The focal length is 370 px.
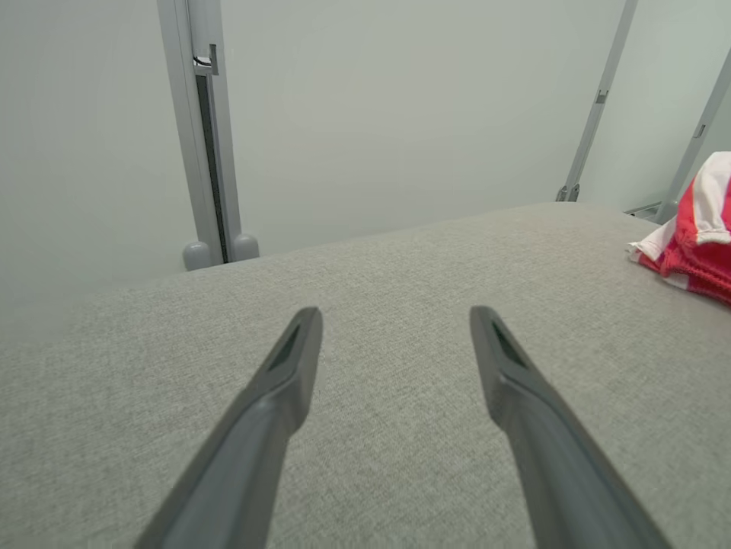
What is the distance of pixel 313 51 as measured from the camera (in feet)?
1.872

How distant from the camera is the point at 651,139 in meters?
1.014

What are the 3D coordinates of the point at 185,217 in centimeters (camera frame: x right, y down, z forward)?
(-26.2, -8.2, 57.8)

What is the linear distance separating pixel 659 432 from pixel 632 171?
120.7 centimetres

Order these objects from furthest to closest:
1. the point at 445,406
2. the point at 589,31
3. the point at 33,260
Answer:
1. the point at 589,31
2. the point at 33,260
3. the point at 445,406

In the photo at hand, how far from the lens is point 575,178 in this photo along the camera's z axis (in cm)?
111.0

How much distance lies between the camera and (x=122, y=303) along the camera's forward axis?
24.6 centimetres

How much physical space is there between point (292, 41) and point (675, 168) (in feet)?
3.697

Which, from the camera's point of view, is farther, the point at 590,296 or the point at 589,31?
the point at 589,31

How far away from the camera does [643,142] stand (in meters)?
1.028

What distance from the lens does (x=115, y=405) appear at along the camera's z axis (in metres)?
0.166

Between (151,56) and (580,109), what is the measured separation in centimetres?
101.0

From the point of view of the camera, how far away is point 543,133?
3.097 ft

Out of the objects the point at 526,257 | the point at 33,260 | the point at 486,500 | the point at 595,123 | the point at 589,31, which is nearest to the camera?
the point at 486,500

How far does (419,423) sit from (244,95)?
53.5cm

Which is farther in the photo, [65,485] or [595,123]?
[595,123]

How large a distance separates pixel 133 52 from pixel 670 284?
0.625m

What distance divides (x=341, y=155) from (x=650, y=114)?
3.119 ft

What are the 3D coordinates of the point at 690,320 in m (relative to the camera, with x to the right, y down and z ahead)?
(0.239, 0.033, 0.246)

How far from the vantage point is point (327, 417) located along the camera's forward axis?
163 millimetres

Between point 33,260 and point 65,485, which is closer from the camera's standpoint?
point 65,485

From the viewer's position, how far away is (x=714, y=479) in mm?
140

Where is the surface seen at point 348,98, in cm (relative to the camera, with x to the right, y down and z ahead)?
(-2.6, -28.8, 62.9)
